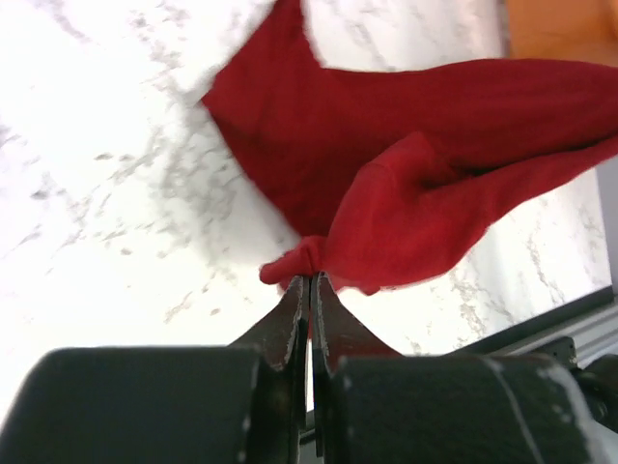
Q: The surface at (333, 195) or the surface at (403, 301): which one is nearer the camera?
a. the surface at (403, 301)
b. the surface at (333, 195)
A: b
Q: What's the distance from my viewpoint to the surface at (254, 321)?
a. 16.0 in
b. 9.3 in
A: a
Q: Which has the larger depth value, the surface at (177, 218) or the surface at (471, 265)?
a. the surface at (471, 265)
b. the surface at (177, 218)
A: a
Q: The surface at (81, 132) is how far from the camera?
a. 13.6 in
b. 9.4 in
c. 19.8 in
d. 28.9 in
A: a
Q: Report the depth value at the surface at (52, 283).
a. 7.7 in
b. 13.1 in
A: b
Q: how far is the surface at (333, 195) from the surface at (254, 321) in real life
a. 2.2 in
b. 4.5 in
c. 6.4 in
d. 3.2 in
A: c
